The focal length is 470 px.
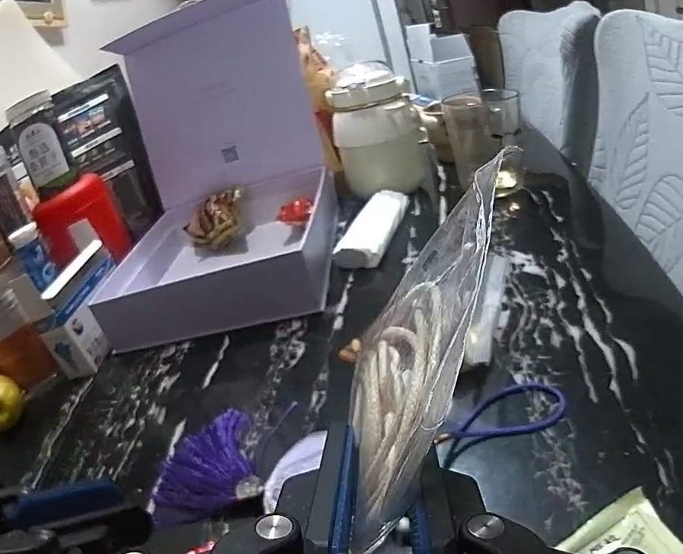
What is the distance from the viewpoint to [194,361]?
0.38 metres

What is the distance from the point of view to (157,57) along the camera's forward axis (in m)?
0.51

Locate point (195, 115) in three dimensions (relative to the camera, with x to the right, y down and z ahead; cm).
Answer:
(-18.1, -20.0, 53.6)

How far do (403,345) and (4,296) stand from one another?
1.364 feet

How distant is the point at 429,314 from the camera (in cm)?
11.0

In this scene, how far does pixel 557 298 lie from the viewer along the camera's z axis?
0.32 metres

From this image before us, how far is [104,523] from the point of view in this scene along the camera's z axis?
0.15 metres

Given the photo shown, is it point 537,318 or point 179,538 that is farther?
point 537,318

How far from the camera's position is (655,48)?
1.197ft

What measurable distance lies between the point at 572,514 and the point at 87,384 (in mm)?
408

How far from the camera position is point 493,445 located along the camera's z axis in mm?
227

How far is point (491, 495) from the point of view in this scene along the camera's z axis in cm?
20.2

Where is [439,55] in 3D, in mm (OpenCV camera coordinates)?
(190, -453, 860)

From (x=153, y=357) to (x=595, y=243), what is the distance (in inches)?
15.96

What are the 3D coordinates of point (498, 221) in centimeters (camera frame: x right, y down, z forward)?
(15.2, -5.6, 43.9)

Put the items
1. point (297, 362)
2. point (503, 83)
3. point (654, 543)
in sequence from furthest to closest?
point (503, 83) → point (297, 362) → point (654, 543)

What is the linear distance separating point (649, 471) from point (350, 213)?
0.43 m

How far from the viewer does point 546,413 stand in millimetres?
233

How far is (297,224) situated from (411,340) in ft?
1.36

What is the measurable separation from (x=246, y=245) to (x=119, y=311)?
0.603 feet

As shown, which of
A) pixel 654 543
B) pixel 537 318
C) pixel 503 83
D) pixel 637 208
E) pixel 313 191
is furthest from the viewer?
pixel 503 83

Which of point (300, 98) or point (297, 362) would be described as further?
point (300, 98)
